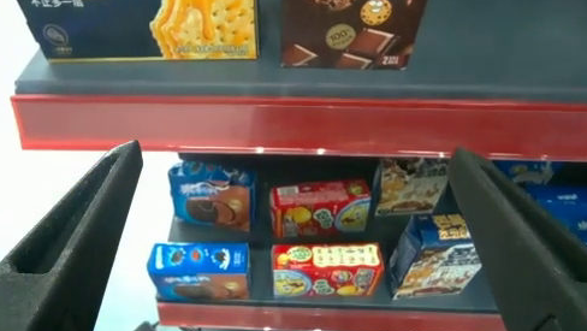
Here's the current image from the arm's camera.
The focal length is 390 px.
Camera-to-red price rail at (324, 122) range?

Approximately 275 mm.

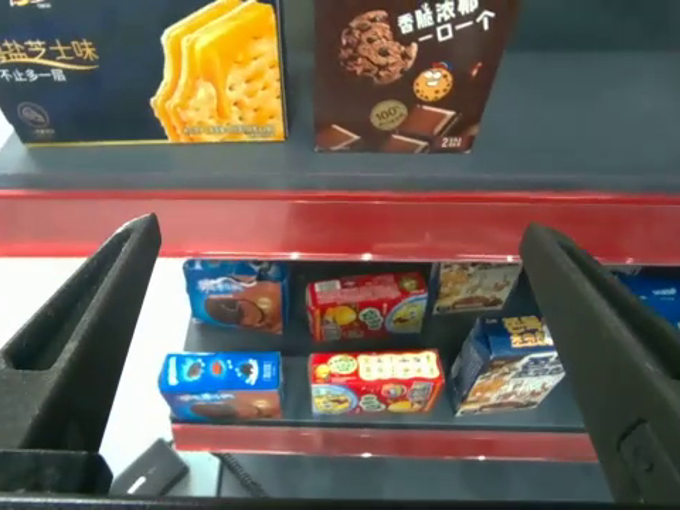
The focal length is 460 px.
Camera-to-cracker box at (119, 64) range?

Approximately 230 mm.

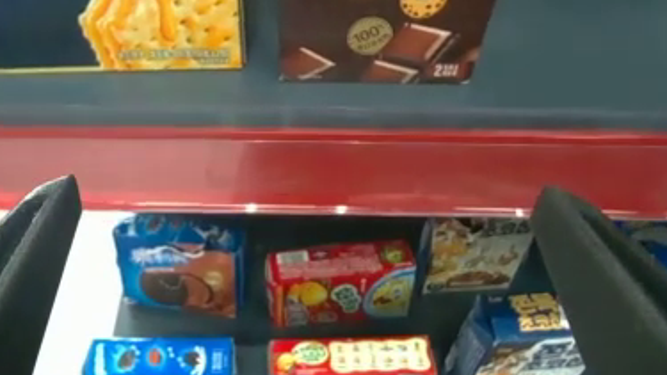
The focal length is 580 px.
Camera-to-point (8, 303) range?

Approximately 87 mm.

